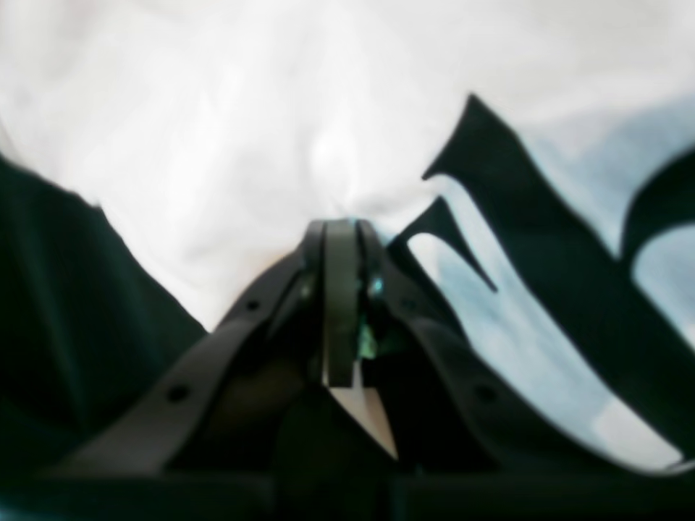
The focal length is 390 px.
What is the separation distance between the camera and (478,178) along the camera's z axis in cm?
10.1

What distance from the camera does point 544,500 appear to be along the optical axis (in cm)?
4.0

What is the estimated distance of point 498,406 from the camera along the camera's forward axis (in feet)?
0.212

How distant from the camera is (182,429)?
57 millimetres

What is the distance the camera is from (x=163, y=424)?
0.190 feet

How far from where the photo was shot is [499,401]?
0.215 feet
